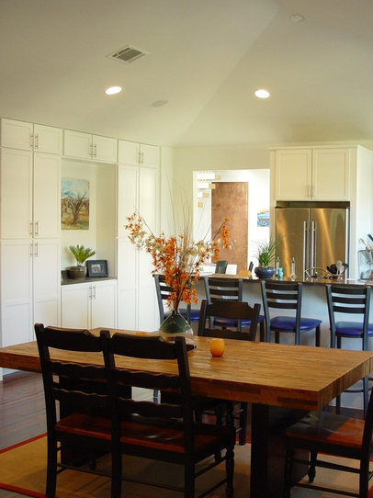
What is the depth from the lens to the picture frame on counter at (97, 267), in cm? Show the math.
Edges: (86, 268), (108, 268)
Physical size across the view ≈ 26.2 cm
Size in the image = 108 − 86 = 22 px
Focal length ≈ 680 px
Distance = focal length × physical size / size in the image = 680 × 26.2 / 22 = 809.8 cm
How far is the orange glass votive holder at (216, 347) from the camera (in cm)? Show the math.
Edges: (217, 338), (217, 357)
Physical size across the view ≈ 10.5 cm
Size in the image = 357 − 338 = 19 px
Distance = focal length × physical size / size in the image = 680 × 10.5 / 19 = 375.8 cm
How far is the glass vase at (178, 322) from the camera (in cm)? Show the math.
Edges: (159, 330), (193, 330)
Physical size across the view ≈ 19.9 cm
Size in the image = 193 − 159 = 34 px
Distance = focal length × physical size / size in the image = 680 × 19.9 / 34 = 398.0 cm
